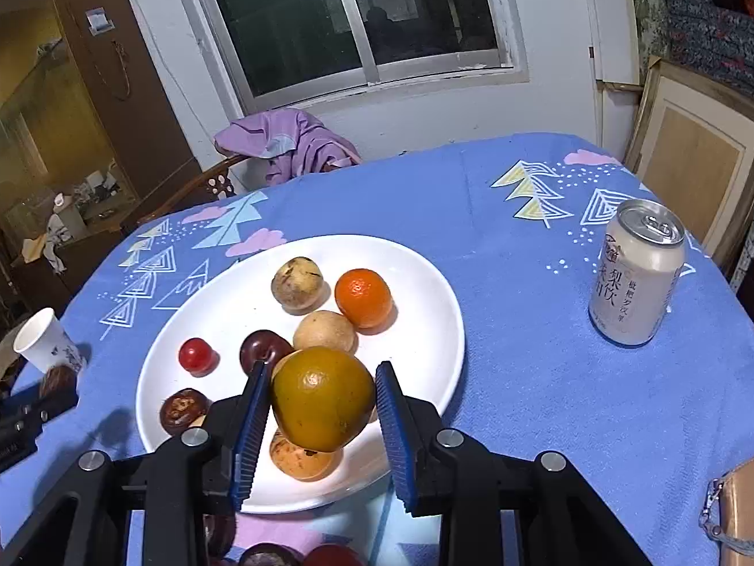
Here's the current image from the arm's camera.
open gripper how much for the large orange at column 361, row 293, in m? About 0.037 metres.
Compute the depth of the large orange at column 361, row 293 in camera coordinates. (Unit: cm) About 25.0 centimetres.
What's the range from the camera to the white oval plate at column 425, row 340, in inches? About 9.5 inches.
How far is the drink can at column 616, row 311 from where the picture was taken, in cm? About 17.8 centimetres.
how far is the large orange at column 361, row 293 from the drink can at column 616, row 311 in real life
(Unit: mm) About 186 millimetres.
